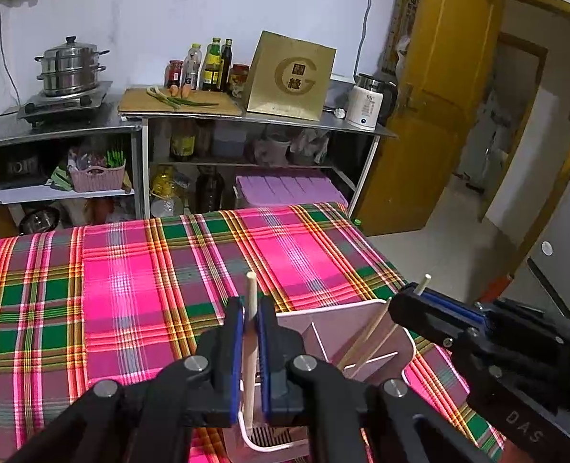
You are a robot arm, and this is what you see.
(1) What's the distance from my viewpoint to point 88,64? [inches] No need to be exact. Tell me briefly.
Solution: Depth: 30 inches.
(2) Compute the depth of point 125,284 in camera coordinates. [inches] No need to be exact. Tell me briefly.
Solution: Somewhere near 14 inches.
(3) Camera distance of point 486,210? [inches] No need to be exact. Tell me briefly.
Solution: It's about 103 inches away.
(4) Judging from the image, how far is point 85,65 from point 234,229? [inches] No need to be exact. Tell me briefly.
Solution: Roughly 36 inches in a straight line.
(5) Find the distance between point 293,11 and point 125,284. [inches] No need to be exact. Tell me briefly.
Solution: About 57 inches apart.
